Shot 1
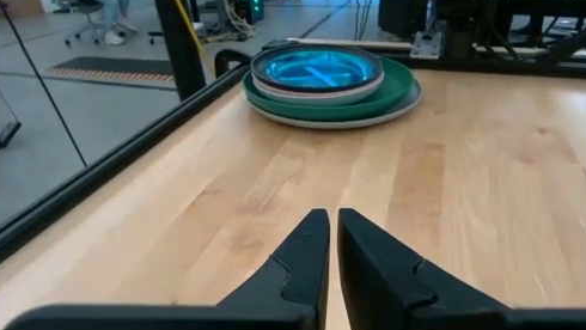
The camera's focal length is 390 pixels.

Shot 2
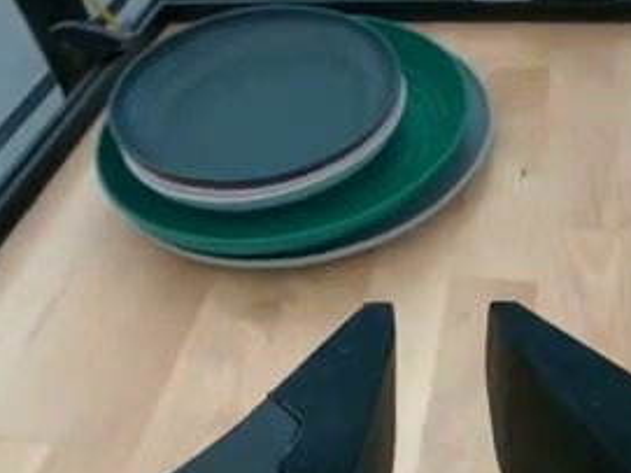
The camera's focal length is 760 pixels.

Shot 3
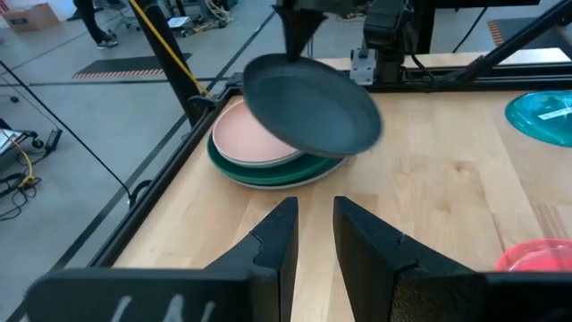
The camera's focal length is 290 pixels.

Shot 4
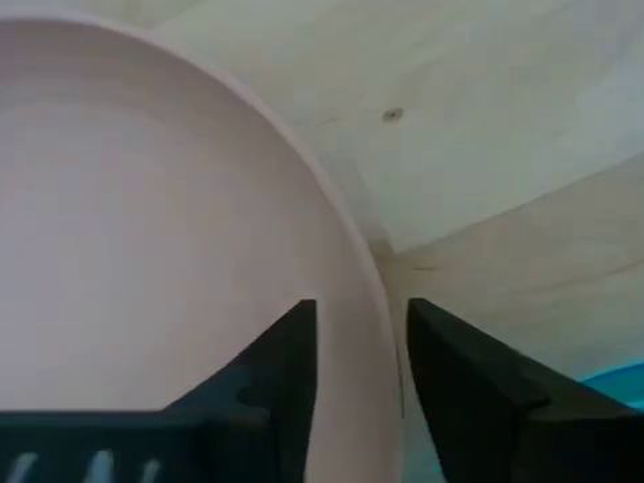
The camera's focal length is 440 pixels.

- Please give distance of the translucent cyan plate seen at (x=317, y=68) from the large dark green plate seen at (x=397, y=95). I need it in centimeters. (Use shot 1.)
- 15.2 centimeters
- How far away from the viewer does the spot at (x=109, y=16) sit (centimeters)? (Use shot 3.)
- 528.3 centimeters
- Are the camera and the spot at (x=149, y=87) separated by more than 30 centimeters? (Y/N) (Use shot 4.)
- N
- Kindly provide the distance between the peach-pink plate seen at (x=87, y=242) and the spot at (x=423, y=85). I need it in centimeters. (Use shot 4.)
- 11.5 centimeters
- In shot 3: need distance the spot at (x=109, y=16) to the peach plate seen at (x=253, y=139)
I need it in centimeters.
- 636.1 centimeters
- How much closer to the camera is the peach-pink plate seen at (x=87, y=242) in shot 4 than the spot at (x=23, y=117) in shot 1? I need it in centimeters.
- 287.5 centimeters
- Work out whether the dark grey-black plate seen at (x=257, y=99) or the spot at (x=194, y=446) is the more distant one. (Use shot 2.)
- the dark grey-black plate seen at (x=257, y=99)
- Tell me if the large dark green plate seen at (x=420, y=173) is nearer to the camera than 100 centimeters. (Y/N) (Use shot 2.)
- Y
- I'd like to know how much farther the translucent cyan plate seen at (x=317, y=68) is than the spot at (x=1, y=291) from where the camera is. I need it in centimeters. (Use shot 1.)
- 30.3 centimeters
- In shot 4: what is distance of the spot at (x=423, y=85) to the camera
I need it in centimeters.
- 13.5 centimeters
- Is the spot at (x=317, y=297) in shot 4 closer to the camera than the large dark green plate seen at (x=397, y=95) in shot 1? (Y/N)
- Y
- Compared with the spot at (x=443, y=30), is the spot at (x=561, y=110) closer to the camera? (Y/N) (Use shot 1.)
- Y
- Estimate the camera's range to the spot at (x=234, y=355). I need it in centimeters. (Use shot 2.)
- 43.2 centimeters
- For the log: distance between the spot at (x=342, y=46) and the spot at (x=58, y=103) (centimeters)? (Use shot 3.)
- 326.6 centimeters
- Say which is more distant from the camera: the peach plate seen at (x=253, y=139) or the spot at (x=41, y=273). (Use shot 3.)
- the spot at (x=41, y=273)
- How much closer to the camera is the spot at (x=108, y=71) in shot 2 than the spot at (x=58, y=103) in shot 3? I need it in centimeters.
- 259.8 centimeters
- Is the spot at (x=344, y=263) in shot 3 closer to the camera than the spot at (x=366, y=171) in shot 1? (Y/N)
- Y
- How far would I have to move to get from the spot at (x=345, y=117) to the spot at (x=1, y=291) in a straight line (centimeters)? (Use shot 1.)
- 39.1 centimeters
